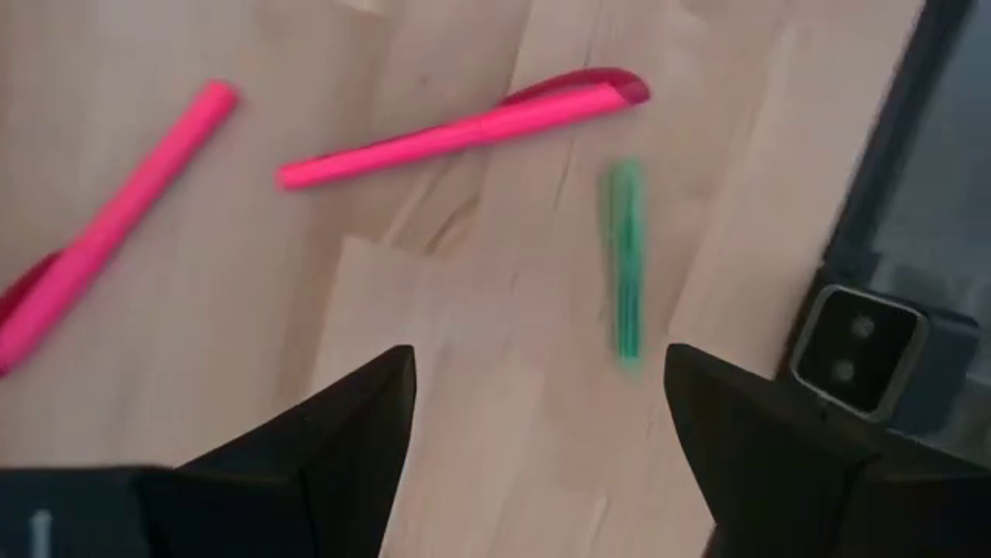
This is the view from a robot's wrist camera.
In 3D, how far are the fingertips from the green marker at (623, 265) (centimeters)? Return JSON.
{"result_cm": 10.4}
